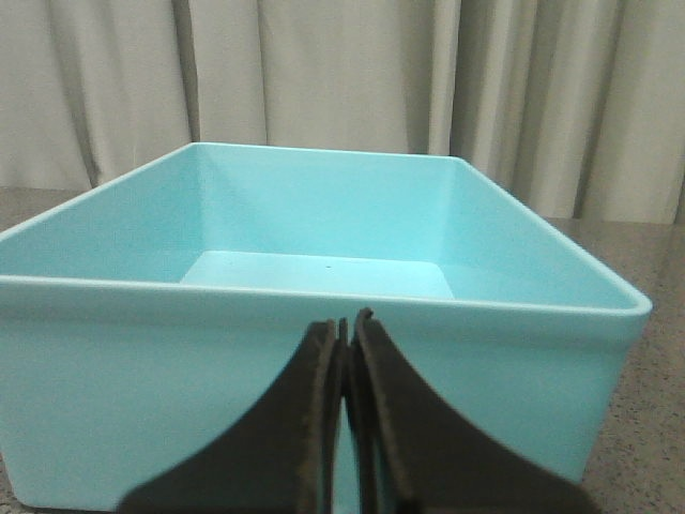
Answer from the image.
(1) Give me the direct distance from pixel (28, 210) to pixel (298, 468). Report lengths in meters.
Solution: about 0.635 meters
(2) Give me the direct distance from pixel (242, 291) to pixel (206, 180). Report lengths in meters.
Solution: about 0.320 meters
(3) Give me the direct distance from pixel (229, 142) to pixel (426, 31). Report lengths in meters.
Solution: about 0.278 meters
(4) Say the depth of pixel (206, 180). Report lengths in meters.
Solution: about 0.469 meters
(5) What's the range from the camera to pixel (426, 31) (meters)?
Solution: about 0.643 meters
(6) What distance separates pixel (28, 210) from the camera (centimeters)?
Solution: about 59.2 centimeters
